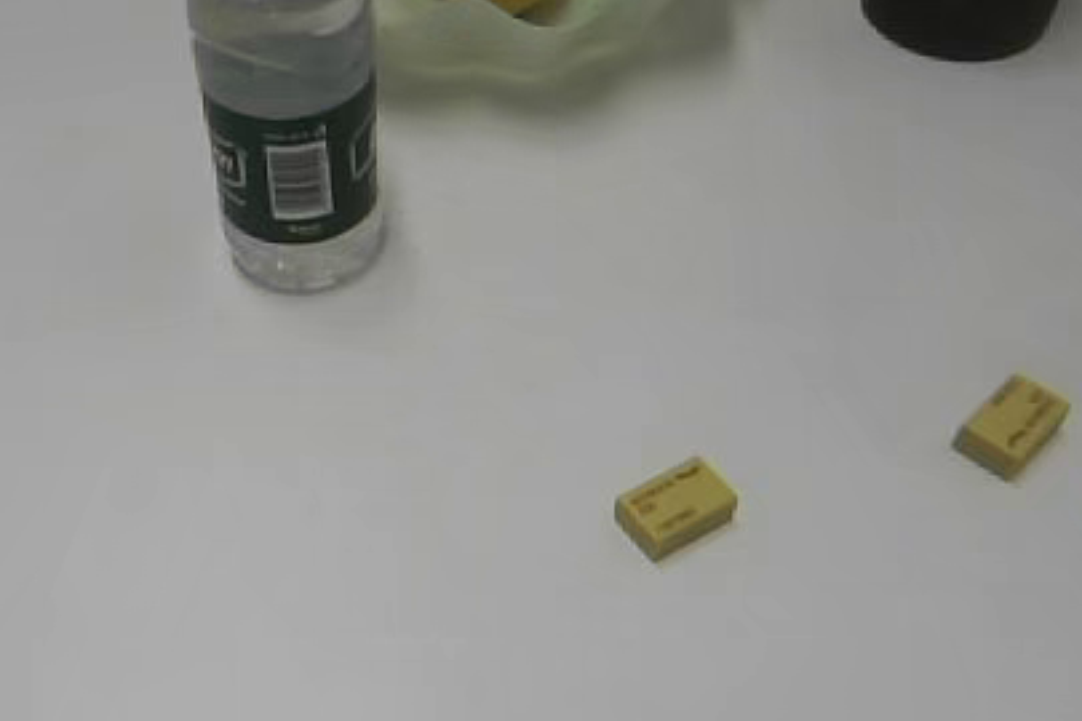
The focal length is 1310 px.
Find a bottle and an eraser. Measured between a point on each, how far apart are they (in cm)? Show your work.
Bottle: pixel (281, 22), depth ≈ 39.8 cm
Eraser: pixel (679, 503), depth ≈ 41.0 cm
Gap across the image ≈ 19.0 cm
Depth gap = 41.0 - 39.8 = 1.2 cm
Distance = √(gap across the image² + depth gap²) = √(19.0² + 1.2²) = 19.0 cm
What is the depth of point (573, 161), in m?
0.523
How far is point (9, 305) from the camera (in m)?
0.487
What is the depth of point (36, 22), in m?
0.589
